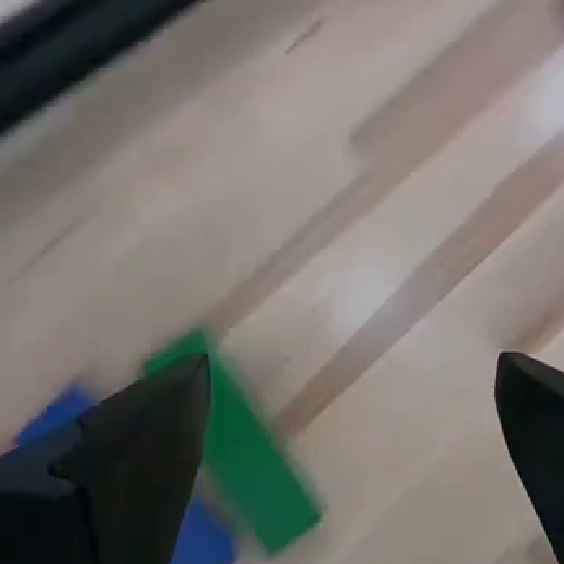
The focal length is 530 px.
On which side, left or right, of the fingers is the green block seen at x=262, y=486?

Left

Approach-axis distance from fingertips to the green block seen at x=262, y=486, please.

0.036 metres

